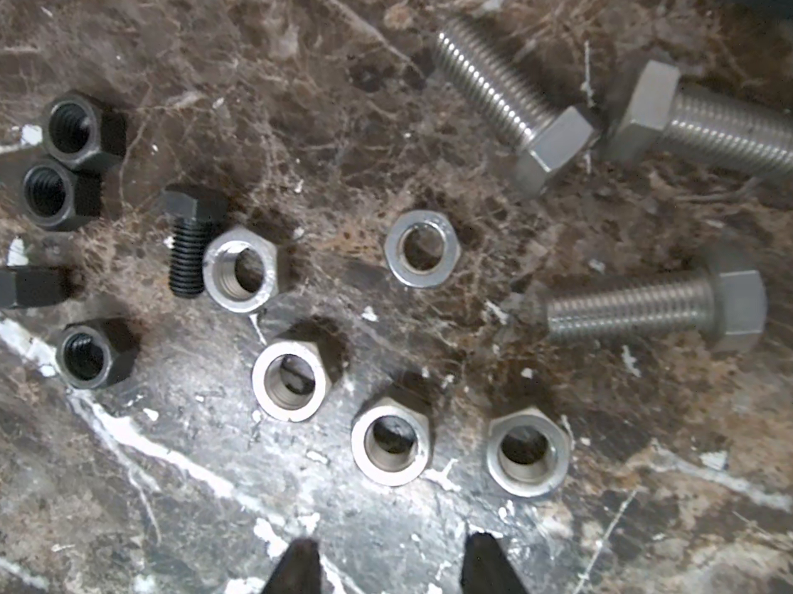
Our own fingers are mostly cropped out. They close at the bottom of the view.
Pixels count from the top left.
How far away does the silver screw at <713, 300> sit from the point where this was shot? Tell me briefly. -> Roughly 4.7 inches.
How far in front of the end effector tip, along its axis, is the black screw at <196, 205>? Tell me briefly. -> 2.9 inches from the fingertips.
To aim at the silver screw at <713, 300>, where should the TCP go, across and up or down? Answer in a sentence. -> Go 3.1 inches to the right and 1.3 inches up.
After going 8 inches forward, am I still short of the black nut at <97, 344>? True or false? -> false
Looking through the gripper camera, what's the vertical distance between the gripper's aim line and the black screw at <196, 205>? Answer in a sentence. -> I'd say 1.8 inches up.
